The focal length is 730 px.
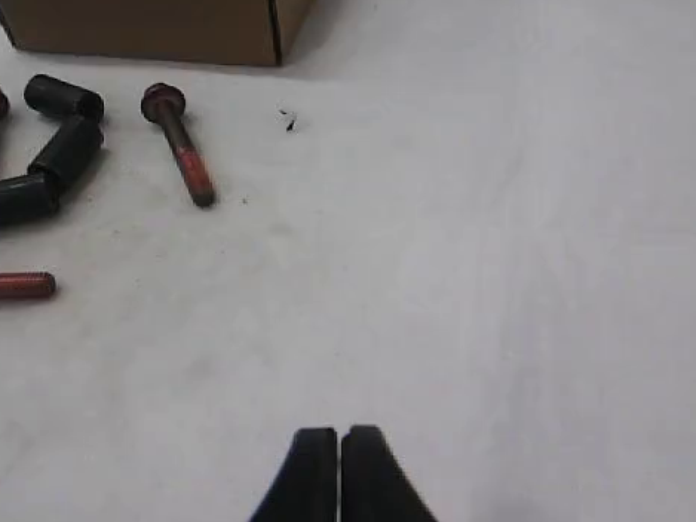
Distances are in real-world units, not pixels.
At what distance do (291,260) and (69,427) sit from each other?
91 millimetres

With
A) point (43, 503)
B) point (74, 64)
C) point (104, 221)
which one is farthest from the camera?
point (74, 64)

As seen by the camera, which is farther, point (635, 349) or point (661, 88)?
point (661, 88)

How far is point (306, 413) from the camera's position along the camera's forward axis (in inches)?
8.71

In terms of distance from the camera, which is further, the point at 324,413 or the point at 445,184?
the point at 445,184

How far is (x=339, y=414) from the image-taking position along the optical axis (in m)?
0.221

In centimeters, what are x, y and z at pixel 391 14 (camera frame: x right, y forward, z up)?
(2.1, 35.9, 12.2)

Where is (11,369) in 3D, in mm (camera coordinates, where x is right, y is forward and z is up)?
(-108, 233, -35)

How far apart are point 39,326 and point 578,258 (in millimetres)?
187

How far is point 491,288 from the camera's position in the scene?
9.88 inches

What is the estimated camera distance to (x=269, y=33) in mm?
344

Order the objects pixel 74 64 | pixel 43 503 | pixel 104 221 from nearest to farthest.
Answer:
pixel 43 503, pixel 104 221, pixel 74 64

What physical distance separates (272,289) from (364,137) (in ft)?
0.287

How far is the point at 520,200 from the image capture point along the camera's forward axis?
0.912 feet

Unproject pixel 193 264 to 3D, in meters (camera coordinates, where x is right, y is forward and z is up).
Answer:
(-0.055, 0.260, -0.001)

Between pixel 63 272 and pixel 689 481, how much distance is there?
211 mm

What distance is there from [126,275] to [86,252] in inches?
0.77

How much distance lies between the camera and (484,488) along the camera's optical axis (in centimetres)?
20.6

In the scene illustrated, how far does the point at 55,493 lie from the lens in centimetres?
20.7

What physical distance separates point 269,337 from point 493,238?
9.0cm

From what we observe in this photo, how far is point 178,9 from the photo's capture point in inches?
13.55

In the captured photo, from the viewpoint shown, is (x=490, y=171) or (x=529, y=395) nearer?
(x=529, y=395)

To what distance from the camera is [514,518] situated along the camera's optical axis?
0.657 feet
